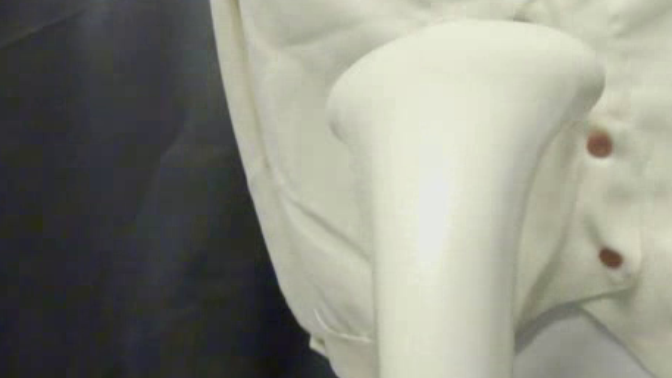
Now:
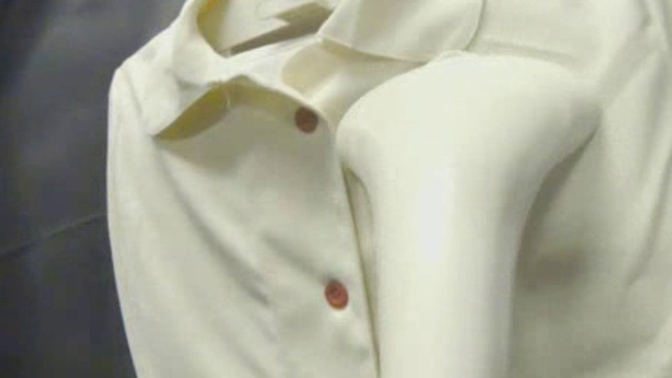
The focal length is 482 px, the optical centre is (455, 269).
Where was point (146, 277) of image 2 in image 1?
out of view
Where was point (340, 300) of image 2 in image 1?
out of view
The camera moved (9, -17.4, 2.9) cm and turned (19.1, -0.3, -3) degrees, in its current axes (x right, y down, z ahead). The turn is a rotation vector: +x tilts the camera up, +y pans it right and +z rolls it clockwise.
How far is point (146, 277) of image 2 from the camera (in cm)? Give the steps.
Same point in image 1: out of view, so can't triangulate
Depth by eye ≈ 27.3 cm
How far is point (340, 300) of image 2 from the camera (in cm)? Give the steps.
Same point in image 1: out of view, so can't triangulate
Depth by eye ≈ 23.9 cm
